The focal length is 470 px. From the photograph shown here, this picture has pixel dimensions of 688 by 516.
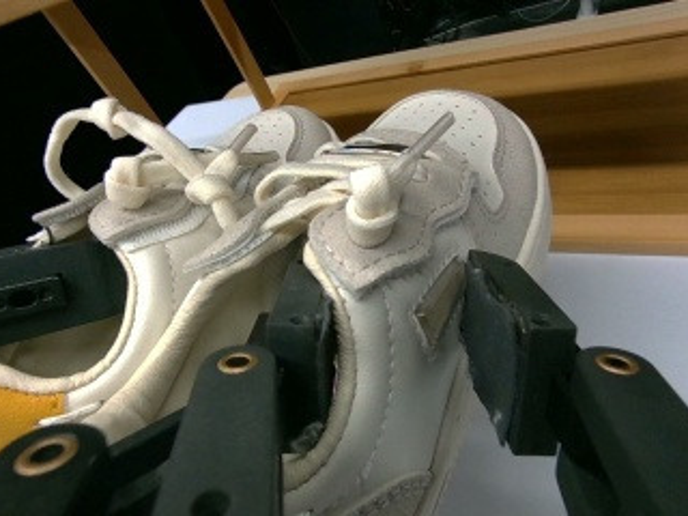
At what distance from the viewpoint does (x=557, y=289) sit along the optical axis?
0.235 metres

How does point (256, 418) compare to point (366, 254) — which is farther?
point (366, 254)

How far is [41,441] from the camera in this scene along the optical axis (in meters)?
0.055

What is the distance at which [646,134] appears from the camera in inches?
10.88

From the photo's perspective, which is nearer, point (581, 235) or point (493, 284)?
point (493, 284)

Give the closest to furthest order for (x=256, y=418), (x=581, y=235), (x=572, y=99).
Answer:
1. (x=256, y=418)
2. (x=581, y=235)
3. (x=572, y=99)

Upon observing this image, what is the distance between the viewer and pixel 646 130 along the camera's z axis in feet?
0.915

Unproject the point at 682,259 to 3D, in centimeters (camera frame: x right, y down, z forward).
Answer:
(16.5, 0.1, 22.0)

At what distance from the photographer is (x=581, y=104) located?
12.49 inches

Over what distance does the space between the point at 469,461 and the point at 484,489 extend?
0.013 metres

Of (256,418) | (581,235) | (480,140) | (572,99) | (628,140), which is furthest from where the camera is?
(572,99)

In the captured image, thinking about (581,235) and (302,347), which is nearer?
(302,347)

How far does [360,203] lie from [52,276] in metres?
0.075

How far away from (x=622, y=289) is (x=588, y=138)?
11.8 cm

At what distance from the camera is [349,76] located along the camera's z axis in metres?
0.469

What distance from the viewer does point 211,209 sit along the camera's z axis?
12.2 centimetres

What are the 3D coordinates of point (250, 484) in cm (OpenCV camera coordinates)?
(-1.0, 2.3, 4.8)

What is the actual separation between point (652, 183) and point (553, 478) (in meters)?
0.170

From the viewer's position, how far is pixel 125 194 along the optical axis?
119 mm

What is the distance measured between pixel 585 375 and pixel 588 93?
0.321m

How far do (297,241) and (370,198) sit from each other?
0.035 metres

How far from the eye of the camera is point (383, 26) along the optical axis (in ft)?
5.870

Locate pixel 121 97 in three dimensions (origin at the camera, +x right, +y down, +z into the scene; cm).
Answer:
(-16.0, -11.5, 34.0)
